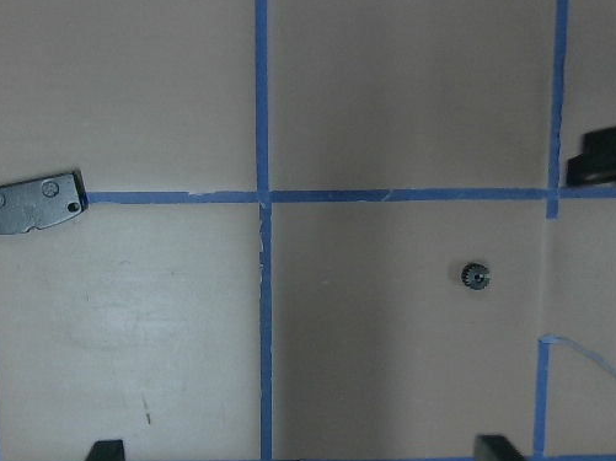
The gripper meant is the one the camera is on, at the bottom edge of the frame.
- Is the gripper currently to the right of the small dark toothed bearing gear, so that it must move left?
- No.
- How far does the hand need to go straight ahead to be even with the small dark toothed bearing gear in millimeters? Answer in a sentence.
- That'd be 327 mm.
